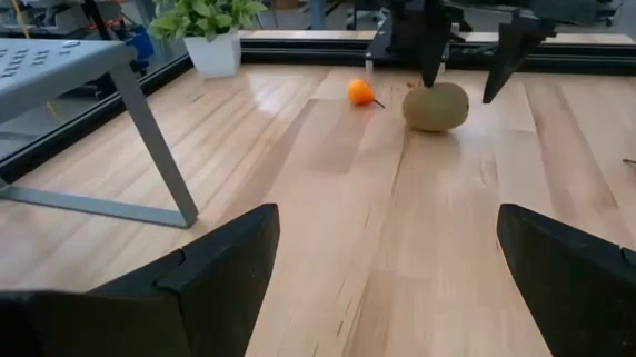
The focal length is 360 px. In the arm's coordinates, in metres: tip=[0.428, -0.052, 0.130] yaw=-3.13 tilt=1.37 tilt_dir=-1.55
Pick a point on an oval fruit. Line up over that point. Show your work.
Oval fruit: at (435, 107)
Where the gripper would land: below the picture
Error right in the picture ≈ 0.066 m
Error up in the picture ≈ 0.262 m
Picture right, in the arm's axes = (cos(yaw), sin(yaw)) = (cos(-3.13), sin(-3.13)) = (-1.000, -0.012)
Picture up, in the arm's axes = (-sin(yaw), cos(yaw)) = (0.012, -1.000)
Move = error right × picture right + error up × picture up = 0.066 × (-1.000, -0.012) + 0.262 × (0.012, -1.000) = (-0.063, -0.263) m
Target = tip + move = (0.428, -0.052) + (-0.063, -0.263) = (0.365, -0.315) m
Length of the move = √((-0.063)² + (-0.263)²) = 0.270 m
Lined up before the move (within 0.02 m)? 0.270 ≥ 0.02, so no
